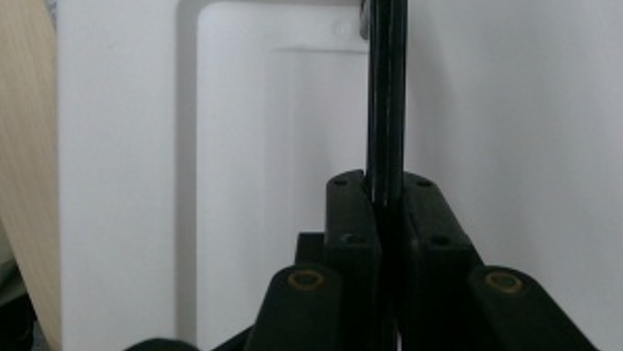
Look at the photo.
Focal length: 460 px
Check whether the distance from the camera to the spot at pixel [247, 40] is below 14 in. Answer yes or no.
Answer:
yes
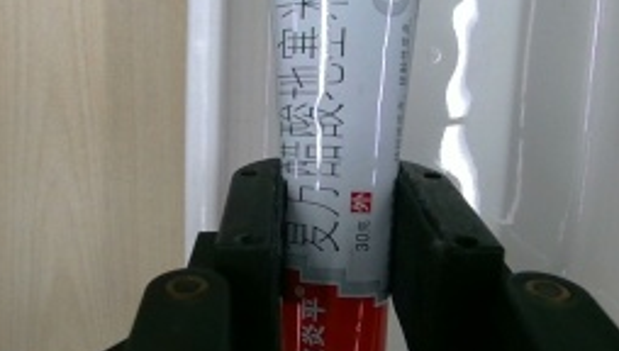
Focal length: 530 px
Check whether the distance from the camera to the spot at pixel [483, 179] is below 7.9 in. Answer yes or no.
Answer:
no
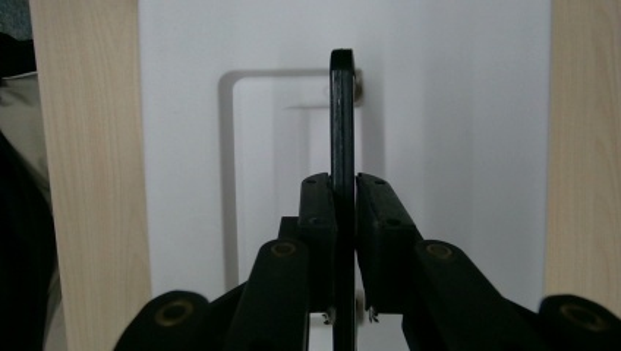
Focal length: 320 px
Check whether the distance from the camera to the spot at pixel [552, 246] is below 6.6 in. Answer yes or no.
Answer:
no
